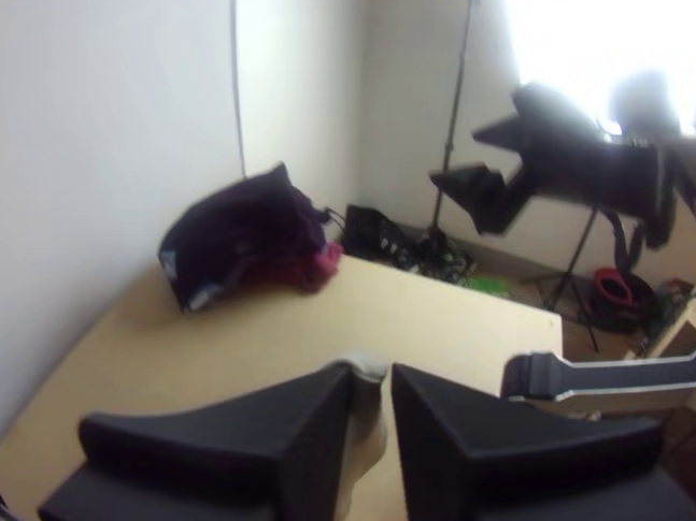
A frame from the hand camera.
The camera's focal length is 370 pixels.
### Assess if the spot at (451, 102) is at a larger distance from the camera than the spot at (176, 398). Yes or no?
yes

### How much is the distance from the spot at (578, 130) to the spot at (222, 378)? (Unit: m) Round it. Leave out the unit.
0.5

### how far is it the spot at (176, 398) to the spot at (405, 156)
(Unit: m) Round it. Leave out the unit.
1.7

